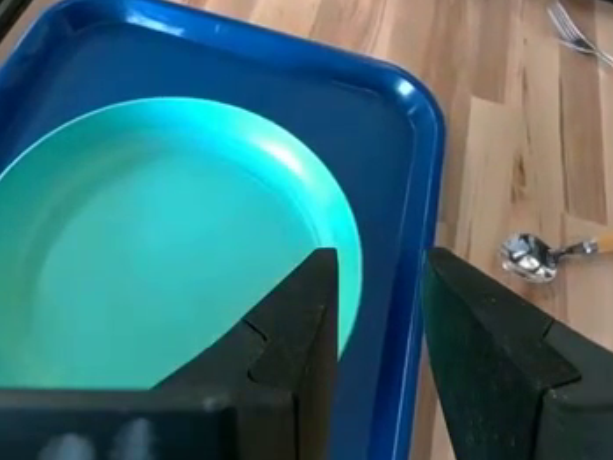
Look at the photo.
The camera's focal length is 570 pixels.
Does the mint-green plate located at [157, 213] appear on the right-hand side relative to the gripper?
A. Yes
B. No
B.

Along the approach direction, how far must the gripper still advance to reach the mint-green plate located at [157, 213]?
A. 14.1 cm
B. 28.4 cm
B.

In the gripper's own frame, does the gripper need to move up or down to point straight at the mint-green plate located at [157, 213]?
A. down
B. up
A.

